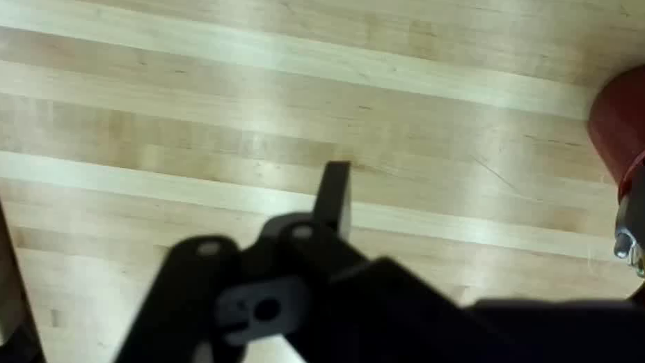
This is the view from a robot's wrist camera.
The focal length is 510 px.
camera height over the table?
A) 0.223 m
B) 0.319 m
B
